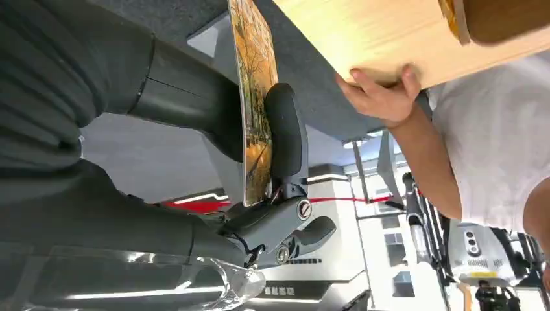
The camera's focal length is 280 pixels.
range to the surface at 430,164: 70 cm
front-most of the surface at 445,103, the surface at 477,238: The surface at 445,103
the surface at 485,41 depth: 13 cm
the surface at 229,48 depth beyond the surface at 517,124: 68 cm
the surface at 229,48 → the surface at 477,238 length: 162 cm
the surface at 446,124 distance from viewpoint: 75 cm
